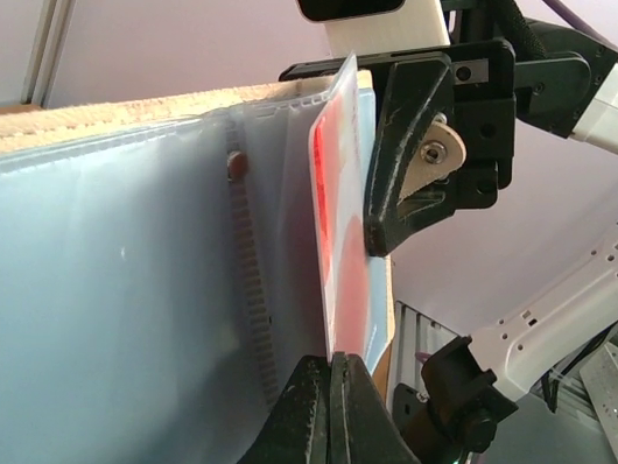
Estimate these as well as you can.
### How far are the spot at [88, 0] and the spot at [162, 195] from each other?
Options: 19.8 inches | 31.6 inches
31.6 inches

### Can you tell how far the spot at [2, 48] is from the camera?
Options: 27.4 inches | 10.0 inches | 45.2 inches | 16.6 inches
27.4 inches

### From the camera's viewpoint, is the spot at [274, 248] closer in than the spot at [88, 0]?
Options: No | Yes
Yes

### Looking at this photo, would you say the spot at [599, 82] is nearer to the camera than the spot at [233, 227]?
Options: No | Yes
No

### Of the spot at [569, 142] and the spot at [162, 195], which is a longer way from the camera?
Options: the spot at [569, 142] | the spot at [162, 195]
the spot at [569, 142]

### Find the real distance, not the image one, between the spot at [233, 227] and the spot at [569, 142].
Options: 6.8 inches | 16.9 inches | 10.7 inches | 26.8 inches
26.8 inches

